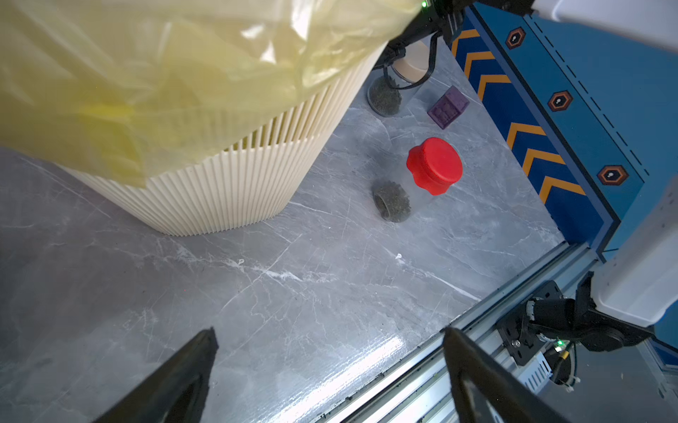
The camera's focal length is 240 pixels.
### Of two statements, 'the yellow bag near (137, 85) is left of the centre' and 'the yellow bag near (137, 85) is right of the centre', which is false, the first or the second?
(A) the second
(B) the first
A

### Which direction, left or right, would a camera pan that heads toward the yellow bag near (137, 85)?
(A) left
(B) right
A

